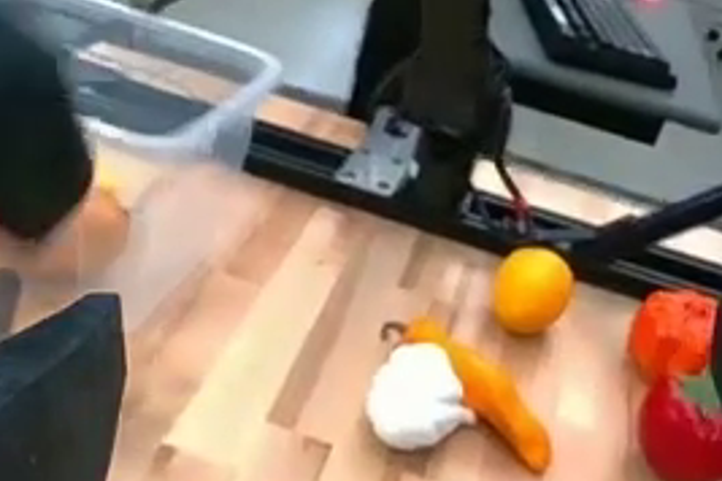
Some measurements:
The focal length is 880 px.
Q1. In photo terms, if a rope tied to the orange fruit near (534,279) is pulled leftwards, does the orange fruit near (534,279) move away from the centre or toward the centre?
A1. toward the centre

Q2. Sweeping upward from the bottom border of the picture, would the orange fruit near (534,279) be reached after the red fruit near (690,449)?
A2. yes

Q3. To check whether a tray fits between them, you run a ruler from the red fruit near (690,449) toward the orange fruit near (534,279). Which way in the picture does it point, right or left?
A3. left

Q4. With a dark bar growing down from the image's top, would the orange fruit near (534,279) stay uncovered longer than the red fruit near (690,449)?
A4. no

